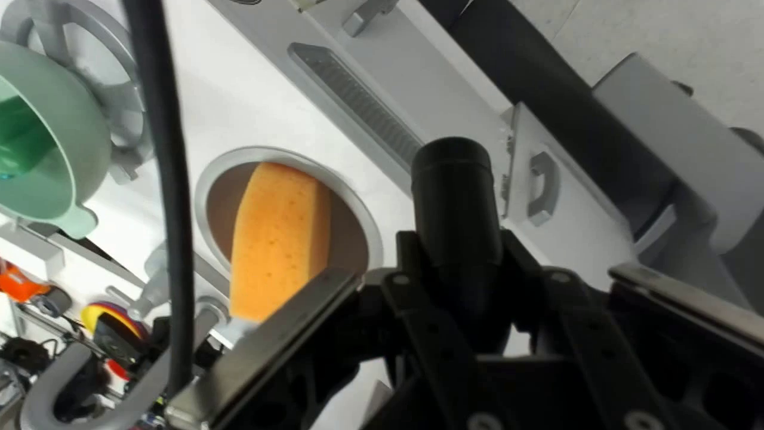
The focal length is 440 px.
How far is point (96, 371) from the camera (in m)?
1.214
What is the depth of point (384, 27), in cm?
42.8
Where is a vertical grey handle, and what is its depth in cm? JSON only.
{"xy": [545, 168], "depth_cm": 47.2}
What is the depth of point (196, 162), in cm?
33.6
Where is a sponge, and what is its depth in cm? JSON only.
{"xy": [279, 255], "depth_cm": 29.8}
